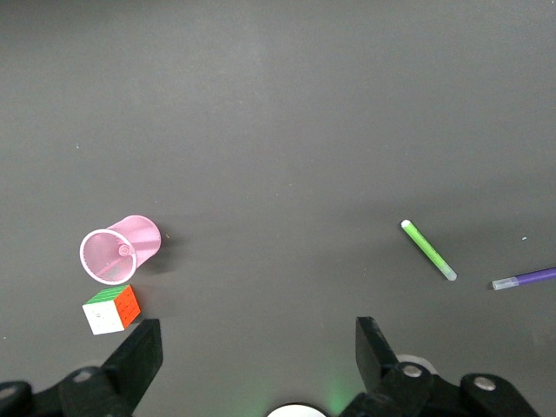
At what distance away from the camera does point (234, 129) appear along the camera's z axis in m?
0.534

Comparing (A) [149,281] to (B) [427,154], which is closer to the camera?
(B) [427,154]

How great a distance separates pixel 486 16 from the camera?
460 millimetres

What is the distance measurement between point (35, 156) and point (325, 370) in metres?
0.647

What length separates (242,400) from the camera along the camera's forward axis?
2.192 feet

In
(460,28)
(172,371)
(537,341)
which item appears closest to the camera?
(460,28)

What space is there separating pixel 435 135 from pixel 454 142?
31 millimetres

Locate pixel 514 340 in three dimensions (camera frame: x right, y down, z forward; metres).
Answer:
(0.405, 0.221, 0.578)

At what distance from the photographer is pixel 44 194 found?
595 millimetres

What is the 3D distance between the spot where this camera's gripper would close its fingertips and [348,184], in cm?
40.8

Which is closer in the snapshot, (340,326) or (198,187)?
(198,187)

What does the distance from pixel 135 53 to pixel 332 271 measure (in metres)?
0.474

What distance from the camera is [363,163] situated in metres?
0.528

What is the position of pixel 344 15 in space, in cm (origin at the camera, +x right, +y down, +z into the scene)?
(9.1, -28.1, 47.7)

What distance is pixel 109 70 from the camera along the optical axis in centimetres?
52.9

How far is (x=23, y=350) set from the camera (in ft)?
2.254

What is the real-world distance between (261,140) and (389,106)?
202mm

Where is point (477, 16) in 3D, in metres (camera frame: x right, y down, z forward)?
(0.271, -0.271, 0.460)

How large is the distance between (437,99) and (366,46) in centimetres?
13.1

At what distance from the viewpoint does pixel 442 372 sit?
1.994 ft

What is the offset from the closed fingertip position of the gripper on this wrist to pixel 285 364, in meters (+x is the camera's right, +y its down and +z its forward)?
(0.019, 0.227, 0.472)

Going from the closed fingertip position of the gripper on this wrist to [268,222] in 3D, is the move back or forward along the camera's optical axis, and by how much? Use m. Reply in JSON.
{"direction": "forward", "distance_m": 0.405}

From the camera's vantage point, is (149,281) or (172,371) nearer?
(149,281)

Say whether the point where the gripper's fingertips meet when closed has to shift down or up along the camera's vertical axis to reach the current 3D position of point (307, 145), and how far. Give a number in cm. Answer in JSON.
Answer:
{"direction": "up", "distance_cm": 16.7}

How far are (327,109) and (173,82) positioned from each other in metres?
0.244

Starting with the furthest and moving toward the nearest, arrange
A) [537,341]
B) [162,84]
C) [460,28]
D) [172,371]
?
[172,371] > [537,341] > [162,84] > [460,28]

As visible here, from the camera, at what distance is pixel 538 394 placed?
0.599m
